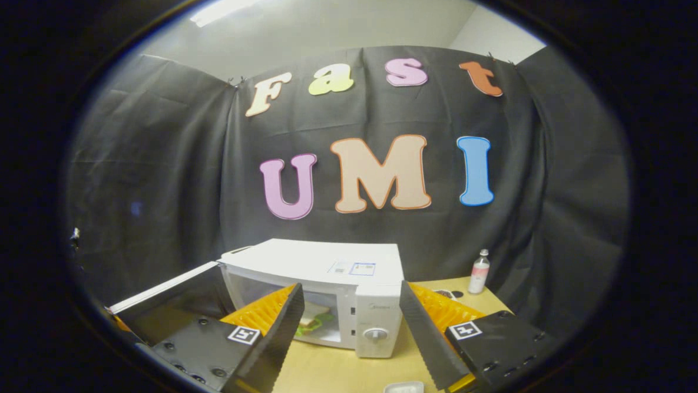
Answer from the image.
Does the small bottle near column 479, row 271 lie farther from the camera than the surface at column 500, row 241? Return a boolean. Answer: false
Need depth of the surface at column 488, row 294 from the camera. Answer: 46.8 centimetres
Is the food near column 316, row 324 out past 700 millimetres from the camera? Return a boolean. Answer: false
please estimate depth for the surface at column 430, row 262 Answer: 68.5 centimetres
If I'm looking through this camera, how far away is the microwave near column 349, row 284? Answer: 28.8 centimetres
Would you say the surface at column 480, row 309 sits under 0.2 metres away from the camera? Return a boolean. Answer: false
